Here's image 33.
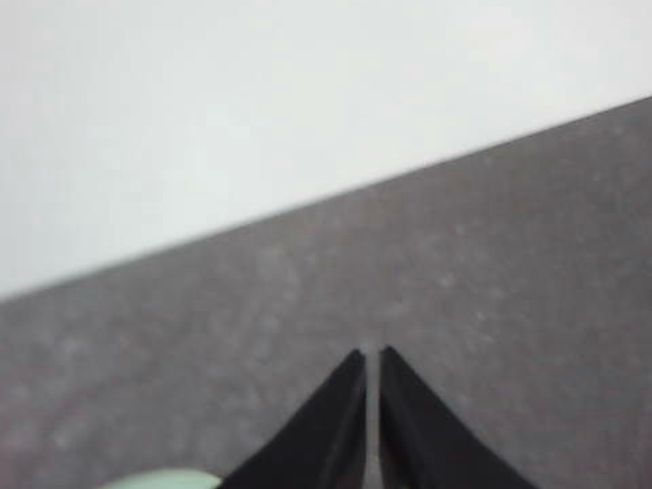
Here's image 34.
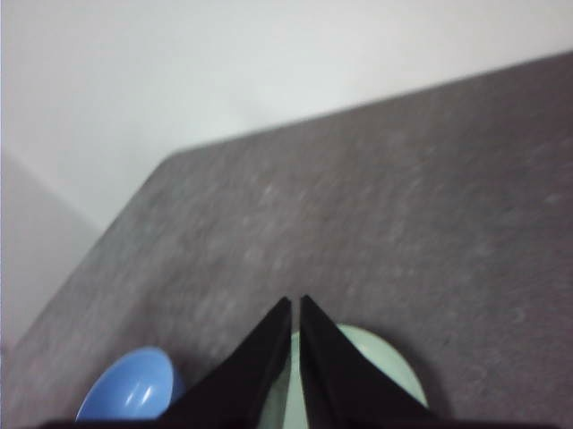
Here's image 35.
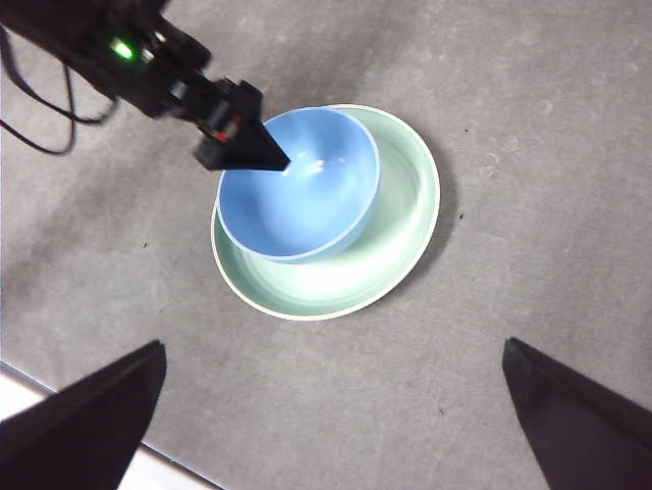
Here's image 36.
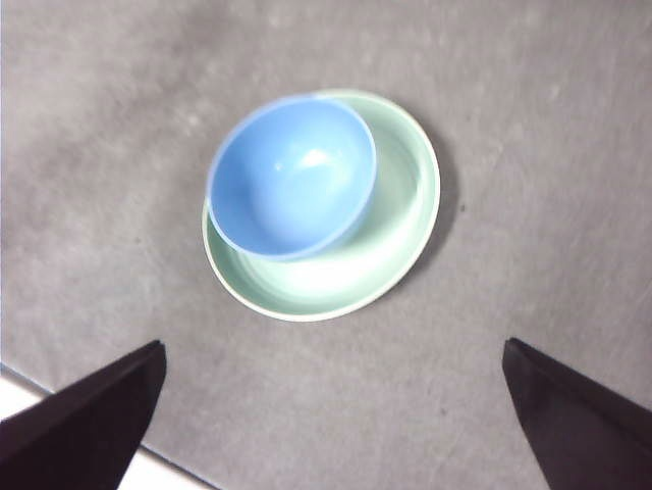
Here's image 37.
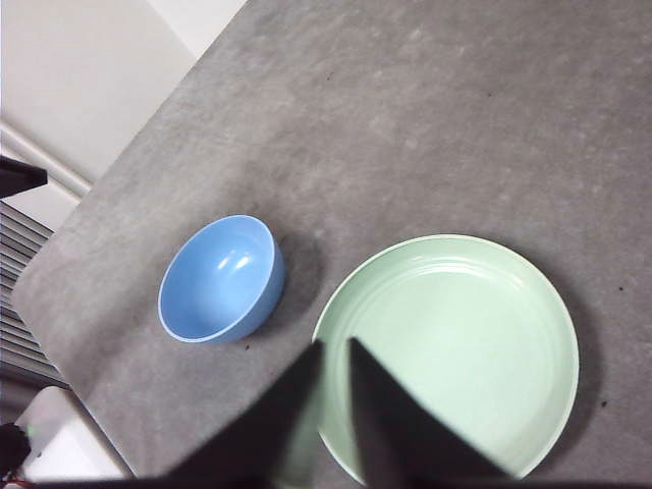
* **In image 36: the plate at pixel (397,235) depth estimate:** 35.8 centimetres
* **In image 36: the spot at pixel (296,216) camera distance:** 39.0 centimetres
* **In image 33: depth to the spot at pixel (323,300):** 53.7 centimetres
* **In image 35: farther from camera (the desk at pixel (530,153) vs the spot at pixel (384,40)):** the spot at pixel (384,40)
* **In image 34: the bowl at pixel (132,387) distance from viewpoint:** 48.9 centimetres
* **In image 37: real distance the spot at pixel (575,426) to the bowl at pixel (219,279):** 35.3 centimetres
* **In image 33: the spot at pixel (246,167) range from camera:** 76.9 centimetres
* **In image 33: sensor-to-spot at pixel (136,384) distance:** 53.8 centimetres
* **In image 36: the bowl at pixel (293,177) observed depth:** 40.6 centimetres
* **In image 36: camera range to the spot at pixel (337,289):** 35.5 centimetres
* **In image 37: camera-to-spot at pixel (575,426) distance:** 29.6 centimetres
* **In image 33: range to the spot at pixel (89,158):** 79.8 centimetres
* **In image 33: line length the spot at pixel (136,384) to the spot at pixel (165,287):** 19.1 centimetres
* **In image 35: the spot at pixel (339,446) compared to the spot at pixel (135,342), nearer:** the spot at pixel (339,446)
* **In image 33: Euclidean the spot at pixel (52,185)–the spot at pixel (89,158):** 7.2 centimetres
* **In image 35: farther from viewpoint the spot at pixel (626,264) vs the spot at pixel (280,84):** the spot at pixel (280,84)
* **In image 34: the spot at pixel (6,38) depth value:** 92.2 centimetres
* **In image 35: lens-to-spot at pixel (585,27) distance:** 40.2 centimetres
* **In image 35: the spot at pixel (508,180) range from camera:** 36.8 centimetres
